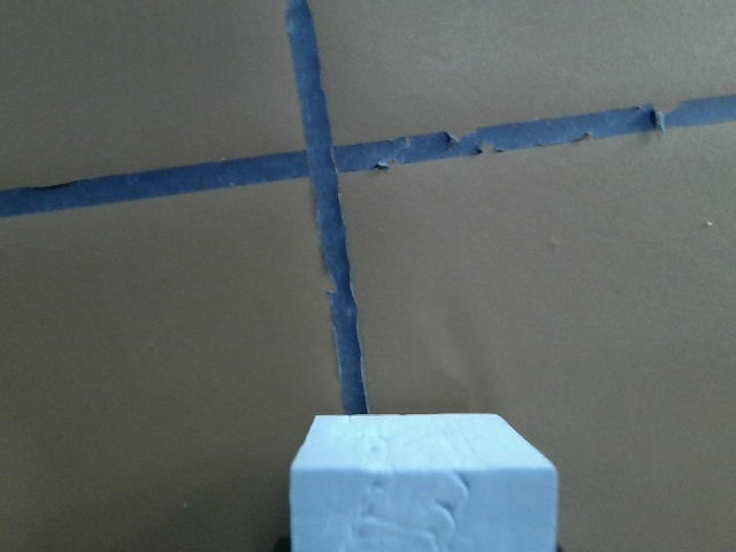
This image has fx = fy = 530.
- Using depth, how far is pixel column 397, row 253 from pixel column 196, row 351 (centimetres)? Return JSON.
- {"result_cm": 8.0}
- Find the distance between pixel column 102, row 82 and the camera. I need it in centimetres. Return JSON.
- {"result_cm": 19.2}
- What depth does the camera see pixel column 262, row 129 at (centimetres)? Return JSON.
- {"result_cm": 19.3}
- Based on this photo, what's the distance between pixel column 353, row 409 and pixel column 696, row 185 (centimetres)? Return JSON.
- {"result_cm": 15.3}
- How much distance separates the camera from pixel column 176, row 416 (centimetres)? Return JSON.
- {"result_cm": 18.8}
